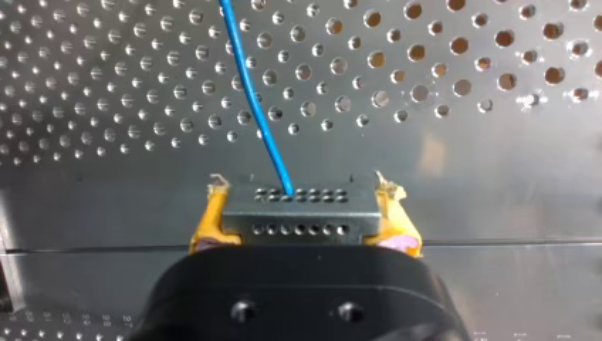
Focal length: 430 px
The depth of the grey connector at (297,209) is 111 mm.
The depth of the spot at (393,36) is 236 mm.
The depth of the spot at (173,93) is 277 mm.
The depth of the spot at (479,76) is 225 mm.
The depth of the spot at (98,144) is 296 mm.
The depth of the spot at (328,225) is 111 mm.
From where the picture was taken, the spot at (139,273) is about 314 mm away.
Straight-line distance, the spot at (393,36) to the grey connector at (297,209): 161 mm.
